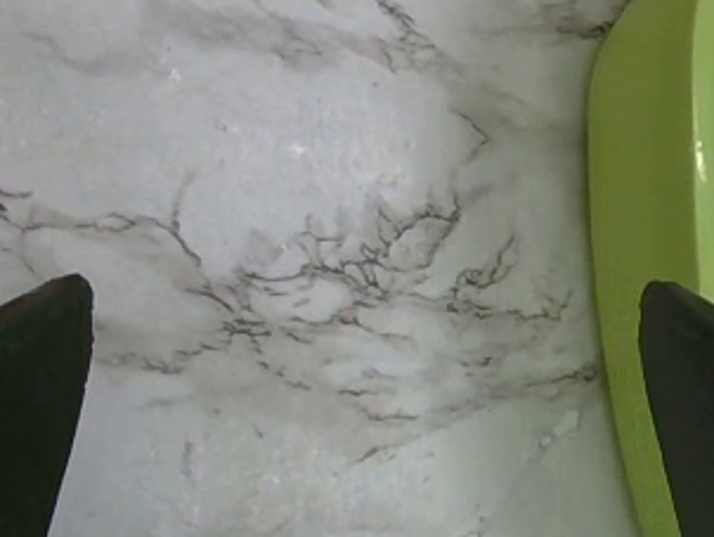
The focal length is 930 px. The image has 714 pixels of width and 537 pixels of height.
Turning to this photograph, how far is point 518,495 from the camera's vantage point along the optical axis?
326mm

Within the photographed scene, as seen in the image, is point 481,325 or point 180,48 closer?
point 180,48

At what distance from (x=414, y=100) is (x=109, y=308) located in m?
0.116

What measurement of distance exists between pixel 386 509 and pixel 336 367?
0.050m

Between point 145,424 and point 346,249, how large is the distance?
0.258ft

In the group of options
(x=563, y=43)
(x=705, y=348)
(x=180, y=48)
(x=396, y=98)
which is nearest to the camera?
(x=705, y=348)

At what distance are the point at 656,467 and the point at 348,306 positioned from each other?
11.5 cm

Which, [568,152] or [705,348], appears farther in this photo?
[568,152]

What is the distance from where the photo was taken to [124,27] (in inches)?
10.23

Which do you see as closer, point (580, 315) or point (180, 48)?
point (180, 48)

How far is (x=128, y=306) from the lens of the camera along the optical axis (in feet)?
0.870

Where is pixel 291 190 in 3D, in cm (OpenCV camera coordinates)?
(-2.0, -2.4, 28.4)

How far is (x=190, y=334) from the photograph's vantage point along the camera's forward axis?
273 mm

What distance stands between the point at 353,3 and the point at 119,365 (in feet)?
0.428

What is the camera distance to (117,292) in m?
0.264

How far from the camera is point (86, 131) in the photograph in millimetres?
257

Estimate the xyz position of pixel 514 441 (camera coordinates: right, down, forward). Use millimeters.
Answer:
(55, 59, 324)

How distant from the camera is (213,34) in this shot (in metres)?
0.271

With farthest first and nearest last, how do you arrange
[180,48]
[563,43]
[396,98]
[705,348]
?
[563,43] → [396,98] → [180,48] → [705,348]

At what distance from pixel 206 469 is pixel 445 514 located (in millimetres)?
84

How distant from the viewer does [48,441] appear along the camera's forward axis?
136mm

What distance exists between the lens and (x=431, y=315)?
30.7 centimetres

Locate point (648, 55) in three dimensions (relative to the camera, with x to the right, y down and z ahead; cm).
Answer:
(8.8, -6.4, 27.0)
